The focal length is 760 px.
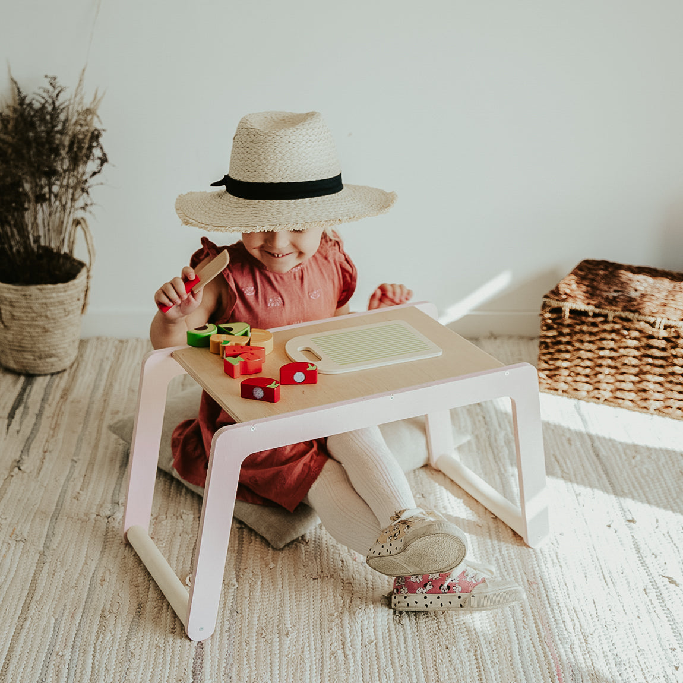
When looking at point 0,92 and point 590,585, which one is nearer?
point 590,585

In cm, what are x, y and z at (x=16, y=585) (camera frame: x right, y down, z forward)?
(-51, 38, 118)

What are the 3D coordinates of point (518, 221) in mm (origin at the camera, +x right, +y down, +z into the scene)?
(468, -316, 1999)

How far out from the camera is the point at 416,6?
178 cm

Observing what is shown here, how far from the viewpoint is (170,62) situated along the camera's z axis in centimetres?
179

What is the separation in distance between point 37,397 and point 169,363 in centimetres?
72

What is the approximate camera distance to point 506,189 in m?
1.96

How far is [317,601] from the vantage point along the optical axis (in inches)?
45.7

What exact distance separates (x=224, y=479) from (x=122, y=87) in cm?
120

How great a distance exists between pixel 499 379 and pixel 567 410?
714 mm

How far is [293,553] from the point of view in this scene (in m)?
1.27

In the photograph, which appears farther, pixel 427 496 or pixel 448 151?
pixel 448 151

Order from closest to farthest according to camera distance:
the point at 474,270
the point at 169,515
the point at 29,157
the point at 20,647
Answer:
the point at 20,647 < the point at 169,515 < the point at 29,157 < the point at 474,270

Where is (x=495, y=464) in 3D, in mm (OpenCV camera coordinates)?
(313, 250, 1537)

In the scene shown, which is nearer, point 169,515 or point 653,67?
point 169,515

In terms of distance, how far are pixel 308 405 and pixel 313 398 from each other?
2 centimetres

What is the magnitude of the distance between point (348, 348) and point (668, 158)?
48.9 inches

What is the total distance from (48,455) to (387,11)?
125 cm

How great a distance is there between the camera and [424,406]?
41.7 inches

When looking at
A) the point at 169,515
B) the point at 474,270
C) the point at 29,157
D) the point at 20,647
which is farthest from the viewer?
the point at 474,270

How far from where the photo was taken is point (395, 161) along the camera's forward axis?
1.92 m

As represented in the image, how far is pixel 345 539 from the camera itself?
3.86ft

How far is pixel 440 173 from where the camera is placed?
194 centimetres
